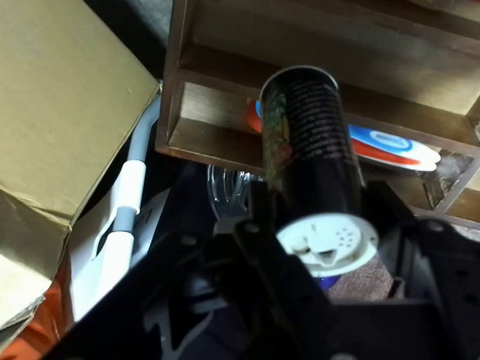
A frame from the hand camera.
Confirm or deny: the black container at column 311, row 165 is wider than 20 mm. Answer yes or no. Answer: yes
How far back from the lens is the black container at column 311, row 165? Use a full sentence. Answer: The black container at column 311, row 165 is at a depth of 162 mm.
